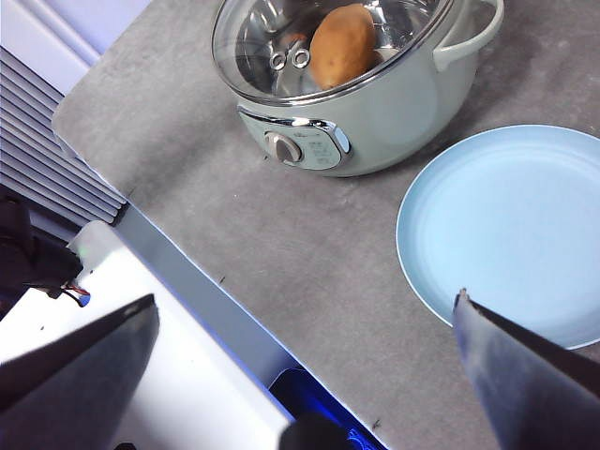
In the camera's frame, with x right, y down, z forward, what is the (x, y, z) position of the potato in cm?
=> (3.3, -17.3, 40.4)
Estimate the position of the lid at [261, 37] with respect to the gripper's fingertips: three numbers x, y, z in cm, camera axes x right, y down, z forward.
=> (-5.1, -23.0, 33.0)
